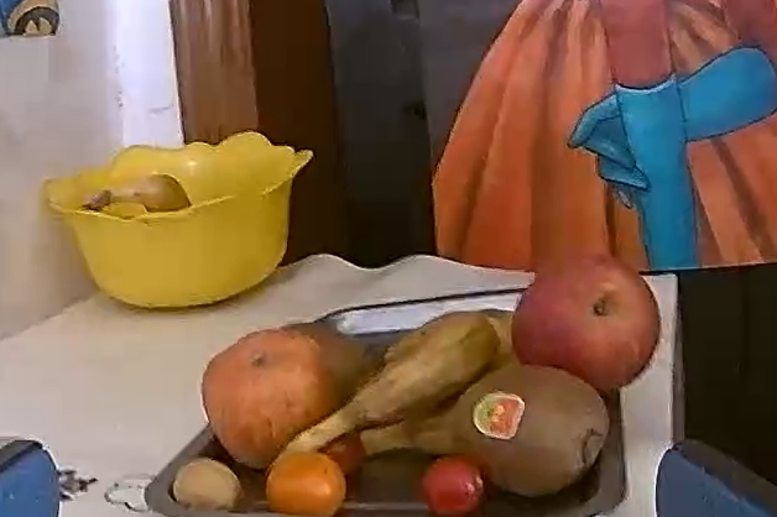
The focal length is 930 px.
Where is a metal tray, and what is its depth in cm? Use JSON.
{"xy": [580, 495], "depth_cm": 37.0}
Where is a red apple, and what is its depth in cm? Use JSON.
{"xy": [584, 322], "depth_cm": 41.1}
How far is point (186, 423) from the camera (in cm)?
51.1
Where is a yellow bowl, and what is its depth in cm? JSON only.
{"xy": [181, 226], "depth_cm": 68.6}
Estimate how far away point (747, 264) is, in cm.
104.4
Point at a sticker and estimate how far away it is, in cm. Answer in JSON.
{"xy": [497, 416], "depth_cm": 37.5}
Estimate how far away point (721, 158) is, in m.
1.024
